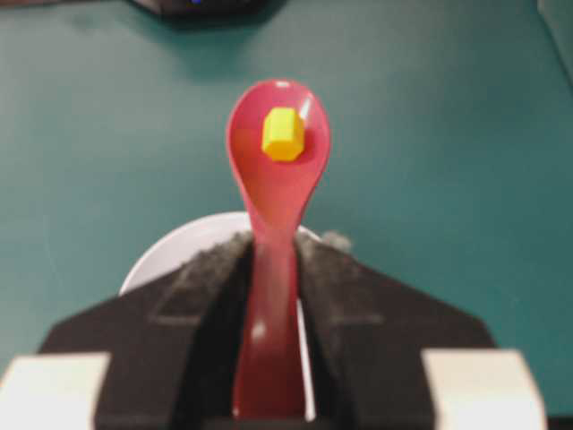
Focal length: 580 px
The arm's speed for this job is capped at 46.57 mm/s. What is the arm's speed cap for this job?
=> 46.57 mm/s
Tell me how far into the scene the spot at pixel (381,167) sits, measured from the camera.
=> Close to 19.4 inches.
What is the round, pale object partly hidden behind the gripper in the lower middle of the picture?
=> A white plate or dish
Estimate depth: the point seen at (171,255).
=> I'd say 15.0 inches.
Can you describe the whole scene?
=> A dark gripper with pale parts at the bottom corners holds a red spoon carrying a small yellow block. Behind it, a round white dish sits on a dark teal surface. A dark object with some red on it is partly visible at the top edge.
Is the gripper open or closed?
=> Closed
